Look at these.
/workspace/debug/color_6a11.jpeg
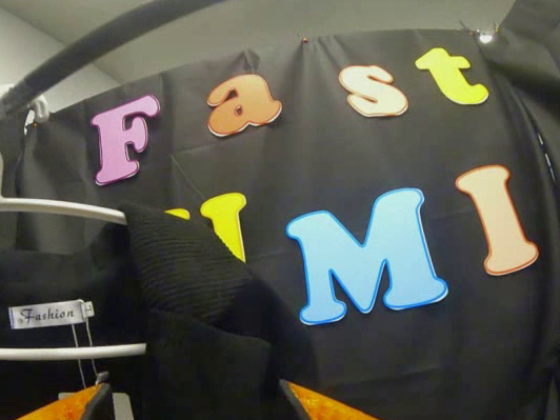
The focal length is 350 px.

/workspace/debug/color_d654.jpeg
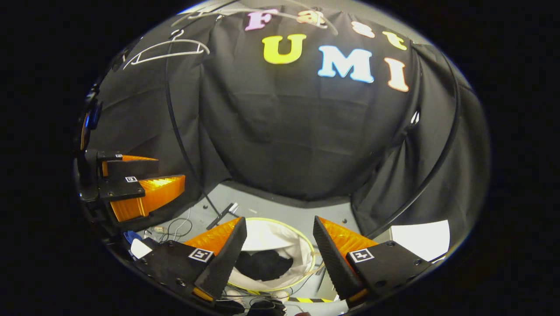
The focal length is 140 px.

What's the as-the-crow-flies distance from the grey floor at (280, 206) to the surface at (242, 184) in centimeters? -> ~41.6 cm
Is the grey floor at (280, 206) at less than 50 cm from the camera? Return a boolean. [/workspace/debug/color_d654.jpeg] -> false
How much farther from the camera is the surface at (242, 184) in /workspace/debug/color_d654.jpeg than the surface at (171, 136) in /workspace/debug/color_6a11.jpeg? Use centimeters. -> 24.0 cm
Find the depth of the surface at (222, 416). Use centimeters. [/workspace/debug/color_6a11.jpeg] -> ~13.0 cm
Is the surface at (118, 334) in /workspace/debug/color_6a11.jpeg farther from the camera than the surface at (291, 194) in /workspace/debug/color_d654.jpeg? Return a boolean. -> false
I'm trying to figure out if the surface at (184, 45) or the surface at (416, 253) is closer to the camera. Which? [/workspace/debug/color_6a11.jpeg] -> the surface at (416, 253)
